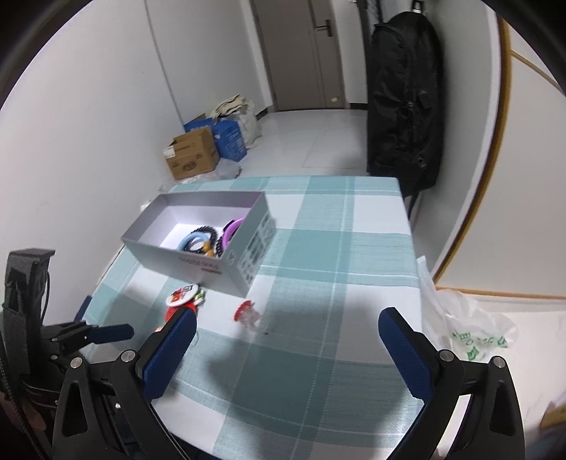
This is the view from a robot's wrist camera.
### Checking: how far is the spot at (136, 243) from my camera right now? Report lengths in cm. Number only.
21.2

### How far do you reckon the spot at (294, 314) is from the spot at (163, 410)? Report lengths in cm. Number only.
16.3

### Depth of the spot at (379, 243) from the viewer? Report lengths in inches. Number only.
8.9

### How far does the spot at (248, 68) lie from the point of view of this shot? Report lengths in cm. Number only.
168.3

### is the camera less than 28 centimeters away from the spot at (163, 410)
Yes

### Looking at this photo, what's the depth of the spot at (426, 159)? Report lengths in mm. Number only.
348

